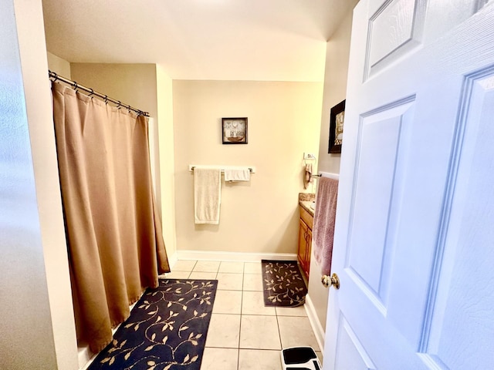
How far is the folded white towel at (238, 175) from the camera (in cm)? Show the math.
Endpoints: (224, 175), (250, 174)
Physical size ≈ 34.5 cm
Size in the image = √((250 - 224)² + (175 - 174)²) = 26 px
Focal length ≈ 190 px
Depth = focal length × physical size / size in the image = 190 × 34.5 / 26 = 252.1 cm
